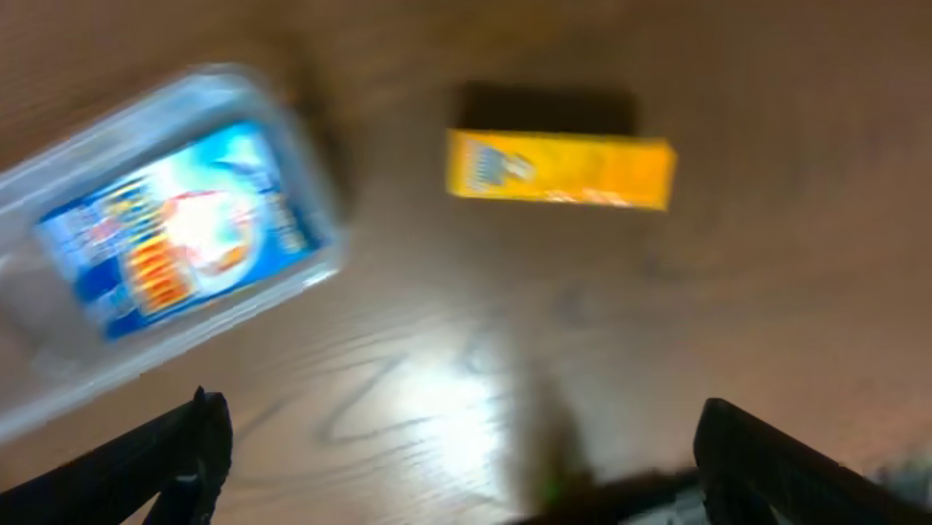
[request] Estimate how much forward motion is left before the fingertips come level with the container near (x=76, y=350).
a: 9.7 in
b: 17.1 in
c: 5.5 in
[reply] a
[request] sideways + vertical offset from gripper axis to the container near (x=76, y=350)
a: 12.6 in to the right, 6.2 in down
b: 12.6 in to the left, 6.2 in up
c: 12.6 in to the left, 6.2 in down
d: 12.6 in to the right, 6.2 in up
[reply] c
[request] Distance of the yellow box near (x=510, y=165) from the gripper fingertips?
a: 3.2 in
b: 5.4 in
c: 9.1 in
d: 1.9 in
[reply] c
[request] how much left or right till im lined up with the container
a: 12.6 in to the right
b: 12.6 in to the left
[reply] b
